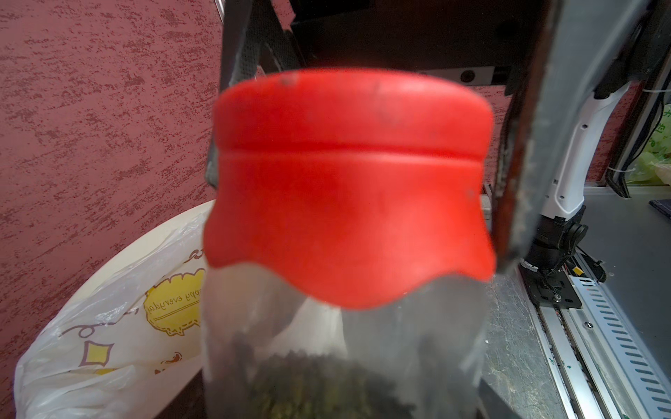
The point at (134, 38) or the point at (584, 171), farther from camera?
It would be the point at (134, 38).
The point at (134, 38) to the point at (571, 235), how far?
About 34 in.
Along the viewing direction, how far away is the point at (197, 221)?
I'd say 13 in.
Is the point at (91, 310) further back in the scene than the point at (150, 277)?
No
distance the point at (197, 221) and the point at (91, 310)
Estimated: 5 in.
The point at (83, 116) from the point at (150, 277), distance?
roughly 14 in
